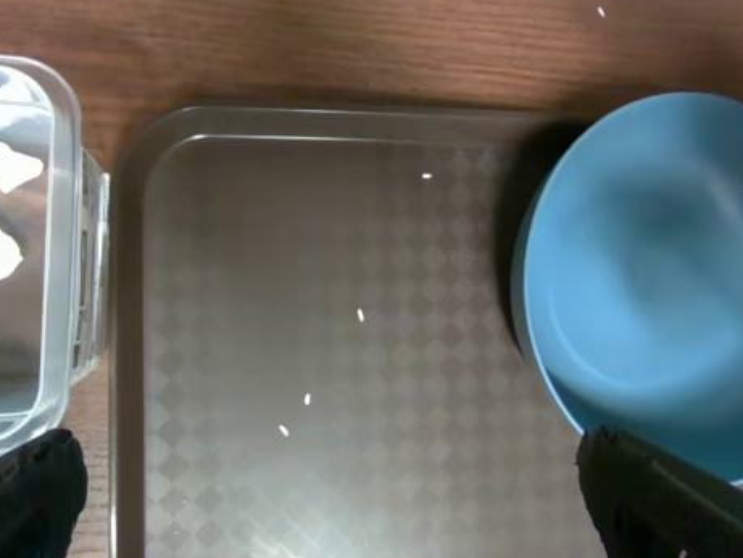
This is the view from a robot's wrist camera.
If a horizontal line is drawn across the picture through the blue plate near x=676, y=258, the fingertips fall below it.
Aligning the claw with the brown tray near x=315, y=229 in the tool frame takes 1 cm to the left and 3 cm down.
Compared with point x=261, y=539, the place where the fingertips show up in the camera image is higher.
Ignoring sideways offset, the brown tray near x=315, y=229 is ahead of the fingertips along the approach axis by 19 cm.
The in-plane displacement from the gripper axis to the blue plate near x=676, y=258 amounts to 21 cm to the right and 6 cm down.
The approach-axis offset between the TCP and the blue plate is 22 cm.
